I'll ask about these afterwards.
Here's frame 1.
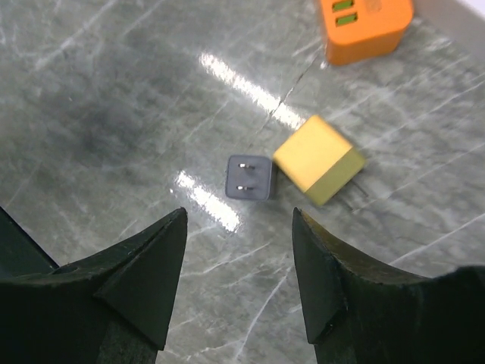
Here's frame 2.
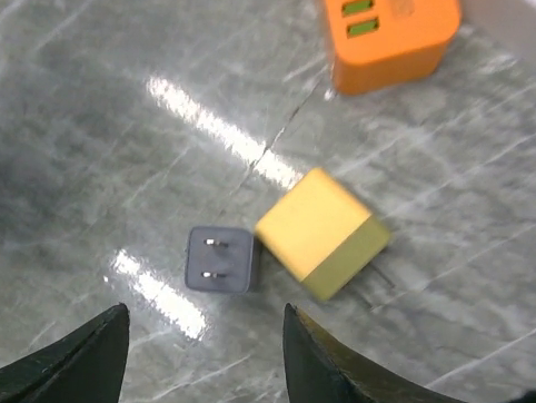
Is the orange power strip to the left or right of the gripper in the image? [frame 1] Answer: Right
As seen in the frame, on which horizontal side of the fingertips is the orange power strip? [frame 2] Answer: Right
